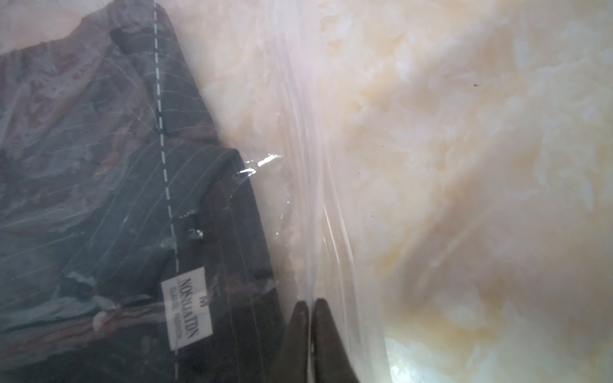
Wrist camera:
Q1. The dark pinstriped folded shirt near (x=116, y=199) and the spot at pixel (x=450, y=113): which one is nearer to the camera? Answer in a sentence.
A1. I'd say the dark pinstriped folded shirt near (x=116, y=199).

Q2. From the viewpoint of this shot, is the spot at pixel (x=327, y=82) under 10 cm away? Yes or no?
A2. No.

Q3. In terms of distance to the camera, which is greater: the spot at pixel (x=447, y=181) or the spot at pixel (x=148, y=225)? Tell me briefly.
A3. Probably the spot at pixel (x=447, y=181).

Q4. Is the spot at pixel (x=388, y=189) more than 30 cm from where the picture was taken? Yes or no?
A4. No.

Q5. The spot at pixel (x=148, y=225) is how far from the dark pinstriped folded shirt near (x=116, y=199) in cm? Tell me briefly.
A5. Somewhere around 2.1 cm.

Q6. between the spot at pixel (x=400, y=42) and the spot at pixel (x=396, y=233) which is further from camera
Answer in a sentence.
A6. The spot at pixel (x=400, y=42) is further.

